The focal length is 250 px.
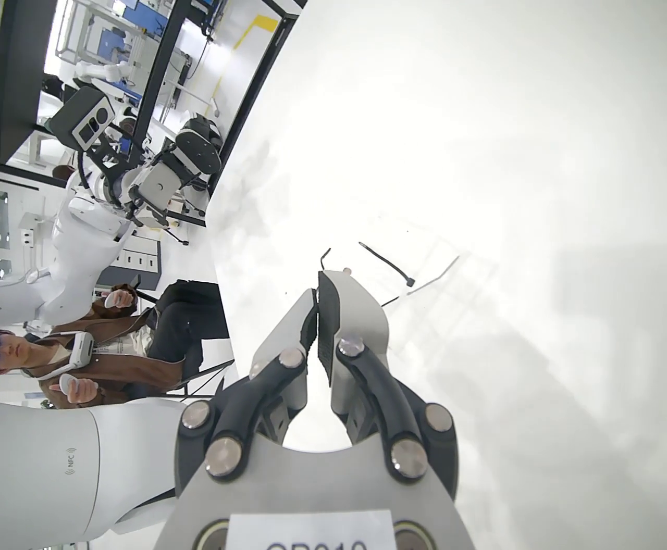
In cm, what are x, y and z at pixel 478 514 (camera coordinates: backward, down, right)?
(-13.6, 14.2, 9.1)

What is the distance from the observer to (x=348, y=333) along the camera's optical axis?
8.6 centimetres

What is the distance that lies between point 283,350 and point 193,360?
1181mm

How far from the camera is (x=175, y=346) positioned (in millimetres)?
1015

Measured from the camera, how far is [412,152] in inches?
7.92

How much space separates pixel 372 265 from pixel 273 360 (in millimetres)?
151

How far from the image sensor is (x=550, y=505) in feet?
0.370

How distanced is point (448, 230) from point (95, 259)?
542 millimetres

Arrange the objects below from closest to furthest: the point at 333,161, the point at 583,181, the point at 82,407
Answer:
the point at 583,181, the point at 333,161, the point at 82,407

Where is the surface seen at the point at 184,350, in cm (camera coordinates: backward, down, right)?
(-104.6, 32.6, -59.0)

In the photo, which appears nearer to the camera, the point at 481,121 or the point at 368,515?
the point at 368,515

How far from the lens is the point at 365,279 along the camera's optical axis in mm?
221

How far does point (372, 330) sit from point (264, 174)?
0.362 metres

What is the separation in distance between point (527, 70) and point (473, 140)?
0.054 m

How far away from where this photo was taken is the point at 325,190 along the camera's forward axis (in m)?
0.276

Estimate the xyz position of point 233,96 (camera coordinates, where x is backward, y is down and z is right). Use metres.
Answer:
(-2.245, -1.664, -0.848)

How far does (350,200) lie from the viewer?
247 mm

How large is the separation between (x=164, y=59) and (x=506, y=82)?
0.992 meters

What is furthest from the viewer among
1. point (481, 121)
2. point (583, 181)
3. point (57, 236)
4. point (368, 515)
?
point (57, 236)

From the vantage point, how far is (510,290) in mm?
142

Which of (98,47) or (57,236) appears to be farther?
(98,47)

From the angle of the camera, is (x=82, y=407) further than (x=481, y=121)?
Yes

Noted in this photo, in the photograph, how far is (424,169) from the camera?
0.630 feet
